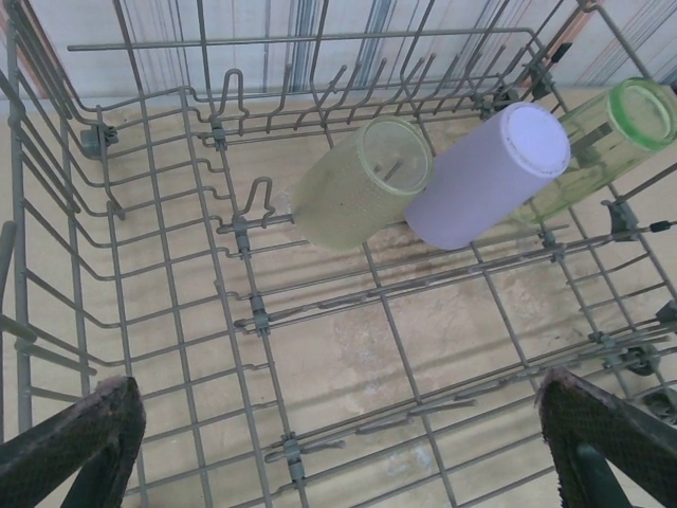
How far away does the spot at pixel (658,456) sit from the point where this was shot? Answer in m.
~0.062 m.
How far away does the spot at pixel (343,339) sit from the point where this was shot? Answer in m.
~0.379 m.
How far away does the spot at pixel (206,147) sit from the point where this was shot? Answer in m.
~0.432 m.
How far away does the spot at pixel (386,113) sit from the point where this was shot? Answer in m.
~0.496 m.
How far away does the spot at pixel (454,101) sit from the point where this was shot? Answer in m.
~0.530 m.
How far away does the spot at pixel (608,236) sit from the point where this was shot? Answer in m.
~0.413 m.
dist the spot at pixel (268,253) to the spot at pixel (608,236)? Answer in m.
~0.343 m.
